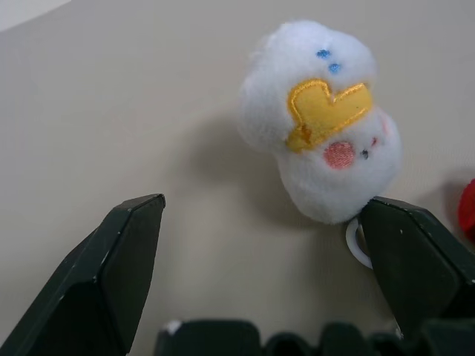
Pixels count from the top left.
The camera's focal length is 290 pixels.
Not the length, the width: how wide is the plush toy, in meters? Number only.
0.039
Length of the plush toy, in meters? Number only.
0.061
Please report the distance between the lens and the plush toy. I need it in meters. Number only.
0.084
